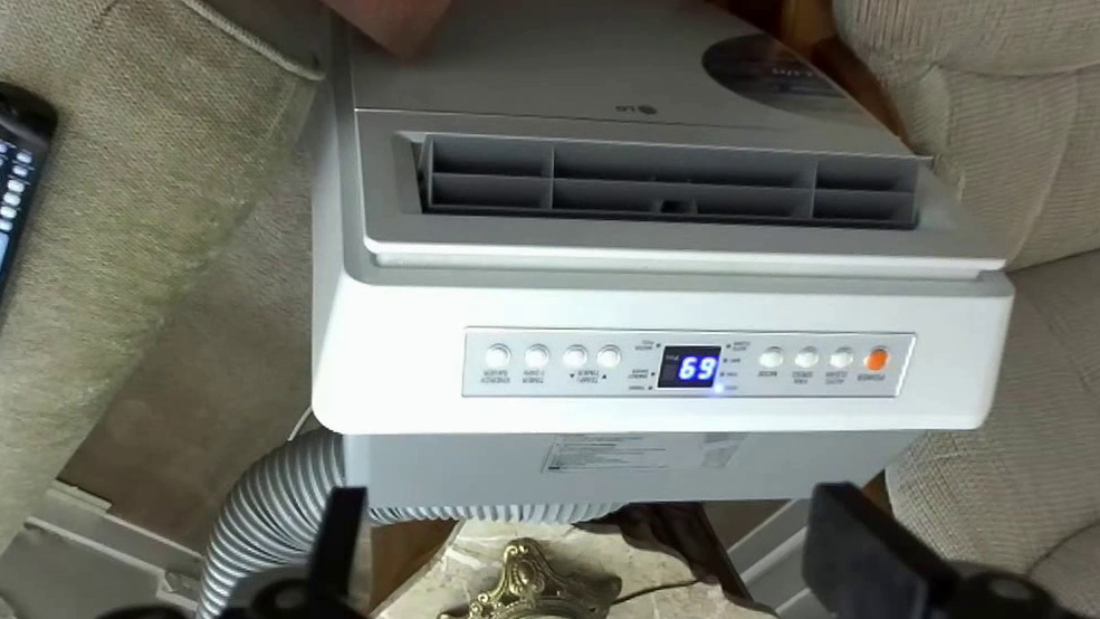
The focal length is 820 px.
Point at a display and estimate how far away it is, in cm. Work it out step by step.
Location: (688, 361)
Opposite edges: (661, 367), (717, 367)
Size in pixels = 717 - 661 = 56 px
True size ≈ 3.9 cm
Depth = focal length × true size / size in pixels = 820 × 3.9 / 56 = 57.1 cm
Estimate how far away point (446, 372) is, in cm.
52.7
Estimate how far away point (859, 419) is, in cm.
58.3
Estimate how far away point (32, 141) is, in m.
0.504
